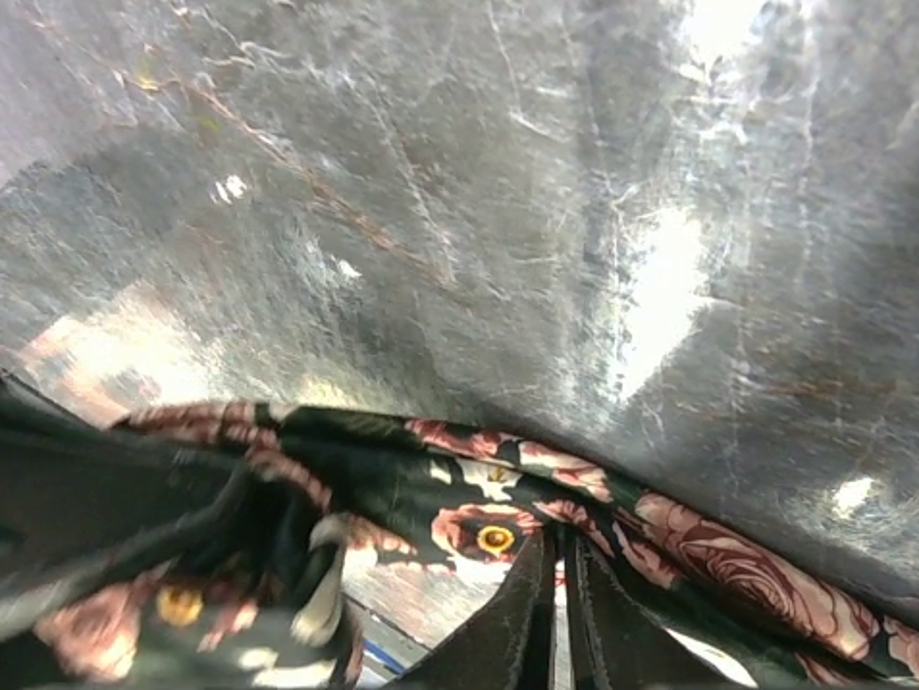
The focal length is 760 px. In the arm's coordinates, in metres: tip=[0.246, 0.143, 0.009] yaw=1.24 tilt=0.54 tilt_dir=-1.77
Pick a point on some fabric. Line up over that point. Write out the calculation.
Fabric: at (251, 608)
Going straight down, the gripper lands at: (578, 528)
Error right in the picture: about -0.034 m
Error up in the picture: about 0.018 m, after correcting for the viewing angle (in raw pixels, the point is below the landing spot)
Picture right, in the arm's axes = (cos(yaw), sin(yaw)) = (cos(1.24), sin(1.24)) = (0.325, 0.946)
Picture up, in the arm's axes = (-sin(yaw), cos(yaw)) = (-0.946, 0.325)
Move = error right * picture right + error up * picture up = -0.034 * (0.325, 0.946) + 0.018 * (-0.946, 0.325) = (-0.028, -0.026) m
Goal = tip + move = (0.246, 0.143) + (-0.028, -0.026) = (0.218, 0.117) m
Length of the move = sqrt((-0.028)^2 + (-0.026)^2) = 0.038 m
Already lined up (within 0.02 m)? 0.038 >= 0.02, so no
